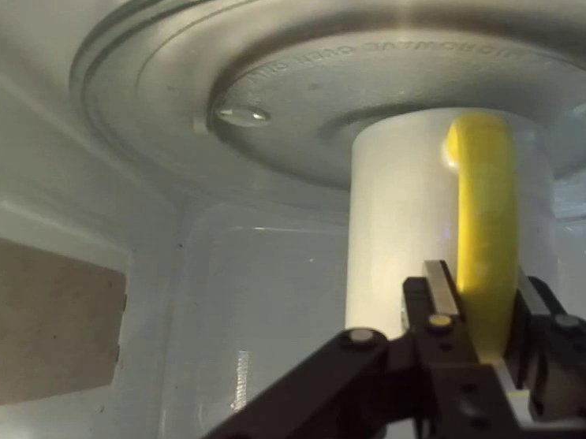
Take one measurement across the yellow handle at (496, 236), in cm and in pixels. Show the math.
Actual span ≈ 1.6 cm
Edges: (457, 239), (518, 235)
Span in the image = √((518 - 457)² + (239 - 235)²) = 61 px
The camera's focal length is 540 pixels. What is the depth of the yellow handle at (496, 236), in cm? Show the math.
Depth = focal length · actual span / span in the image = 540 · 1.6 / 61 = 14.2 cm
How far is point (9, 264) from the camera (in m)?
0.180
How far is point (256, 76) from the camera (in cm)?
18.4
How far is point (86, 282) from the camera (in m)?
0.233
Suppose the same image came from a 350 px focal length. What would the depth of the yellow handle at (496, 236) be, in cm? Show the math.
Depth = focal length · actual span / span in the image = 350 · 1.6 / 61 = 9.2 cm
